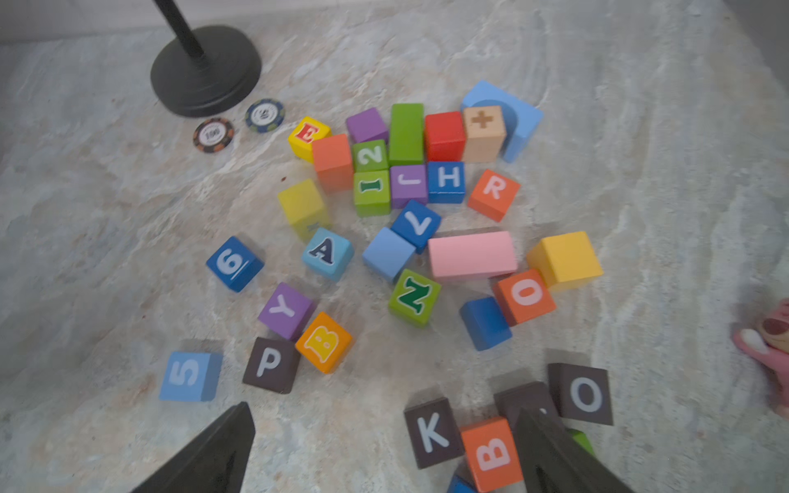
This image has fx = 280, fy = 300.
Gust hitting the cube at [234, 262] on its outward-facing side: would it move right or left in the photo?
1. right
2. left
1. right
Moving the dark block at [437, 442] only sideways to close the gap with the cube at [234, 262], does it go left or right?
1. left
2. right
1. left
